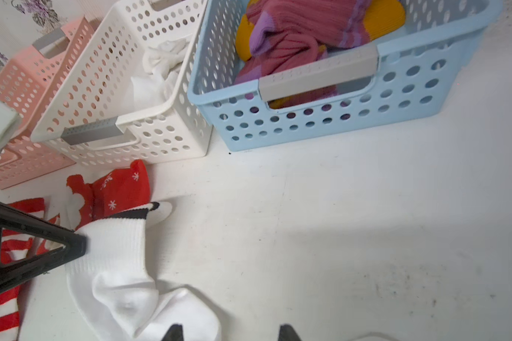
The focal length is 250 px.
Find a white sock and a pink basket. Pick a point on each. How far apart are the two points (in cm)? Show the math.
White sock: at (130, 315), depth ~ 21.2 cm
Pink basket: at (31, 78), depth ~ 55.7 cm
Offset in the image plane ~ 49.1 cm
Depth offset = 55.7 - 21.2 = 34.5 cm
Total distance = sqrt(offset in the image plane**2 + depth offset**2) = sqrt(49.1**2 + 34.5**2) = 60.0 cm
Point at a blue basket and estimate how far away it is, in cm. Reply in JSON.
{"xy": [452, 5], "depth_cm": 18.3}
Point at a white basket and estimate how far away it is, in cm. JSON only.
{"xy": [165, 131], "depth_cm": 25.6}
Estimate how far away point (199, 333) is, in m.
0.202
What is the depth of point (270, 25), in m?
0.234
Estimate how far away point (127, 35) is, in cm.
45.1
